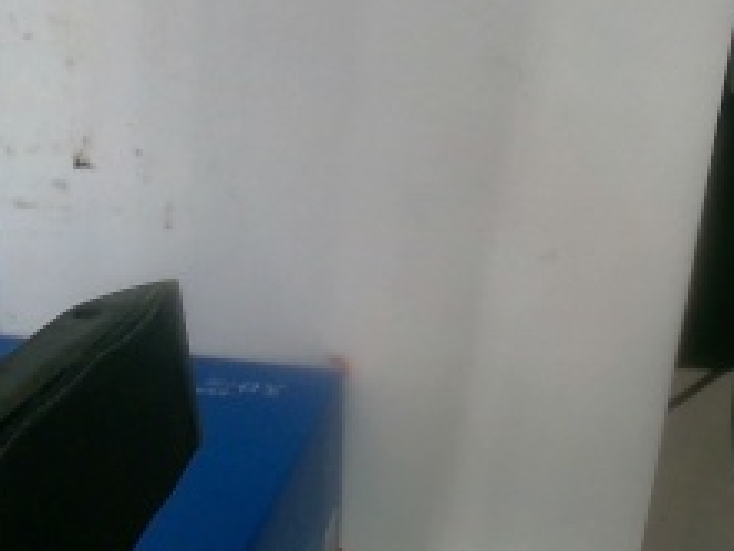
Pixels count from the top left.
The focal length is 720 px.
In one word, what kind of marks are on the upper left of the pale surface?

Smudges

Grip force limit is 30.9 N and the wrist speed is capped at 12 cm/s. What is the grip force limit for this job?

30.9 N

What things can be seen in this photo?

A blue box-like object, a dark gripper-like part, a pale wall-like surface with dark marks, and a dark object at the right edge.

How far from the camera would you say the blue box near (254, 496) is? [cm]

22.8

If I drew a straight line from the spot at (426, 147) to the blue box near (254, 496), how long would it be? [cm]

14.9

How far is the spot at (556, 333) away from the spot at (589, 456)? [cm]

6.1

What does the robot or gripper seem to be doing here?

Possibly reaching toward a blue box

